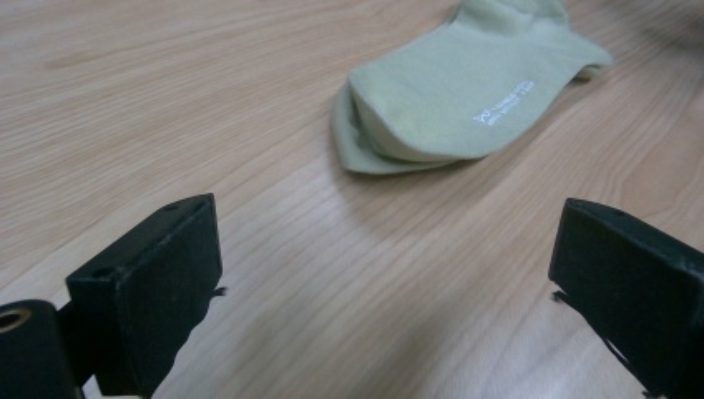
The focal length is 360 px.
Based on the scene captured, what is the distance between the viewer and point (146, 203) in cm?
13.6

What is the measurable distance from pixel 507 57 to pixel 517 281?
0.130 meters

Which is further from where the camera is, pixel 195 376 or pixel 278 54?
pixel 278 54

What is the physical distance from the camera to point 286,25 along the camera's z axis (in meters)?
0.206

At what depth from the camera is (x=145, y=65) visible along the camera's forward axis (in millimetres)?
176

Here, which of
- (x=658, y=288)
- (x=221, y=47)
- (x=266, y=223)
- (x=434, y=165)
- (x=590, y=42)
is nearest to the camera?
(x=658, y=288)

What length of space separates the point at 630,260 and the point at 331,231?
9.3cm

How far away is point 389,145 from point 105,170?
0.374 ft

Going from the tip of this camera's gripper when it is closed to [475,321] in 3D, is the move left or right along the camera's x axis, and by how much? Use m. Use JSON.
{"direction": "right", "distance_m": 0.034}

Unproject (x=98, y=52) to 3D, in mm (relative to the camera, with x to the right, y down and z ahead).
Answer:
(-126, -73, 178)

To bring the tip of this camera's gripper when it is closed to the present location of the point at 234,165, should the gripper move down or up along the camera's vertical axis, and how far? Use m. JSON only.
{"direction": "up", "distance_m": 0.021}

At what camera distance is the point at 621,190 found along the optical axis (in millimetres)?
169

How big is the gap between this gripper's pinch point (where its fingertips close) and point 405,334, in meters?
0.041

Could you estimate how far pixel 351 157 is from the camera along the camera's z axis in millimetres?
152

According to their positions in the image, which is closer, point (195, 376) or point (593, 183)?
point (195, 376)

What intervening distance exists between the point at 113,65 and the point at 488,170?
18.7 centimetres

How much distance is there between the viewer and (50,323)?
0.052 meters

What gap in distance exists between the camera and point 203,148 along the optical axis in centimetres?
15.3

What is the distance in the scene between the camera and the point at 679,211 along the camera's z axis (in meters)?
0.166

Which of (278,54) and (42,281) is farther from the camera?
(278,54)

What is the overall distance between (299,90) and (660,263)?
0.155 m

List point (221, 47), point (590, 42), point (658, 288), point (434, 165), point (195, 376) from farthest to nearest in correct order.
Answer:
point (590, 42), point (221, 47), point (434, 165), point (195, 376), point (658, 288)

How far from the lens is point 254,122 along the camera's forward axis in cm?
16.4

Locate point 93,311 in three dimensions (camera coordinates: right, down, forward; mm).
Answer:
(-41, 18, 57)

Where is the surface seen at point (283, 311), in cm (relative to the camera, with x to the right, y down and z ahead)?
(-2.3, 3.8, 12.1)

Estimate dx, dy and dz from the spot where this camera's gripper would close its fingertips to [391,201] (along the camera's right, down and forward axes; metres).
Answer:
(0.006, -0.005, 0.038)
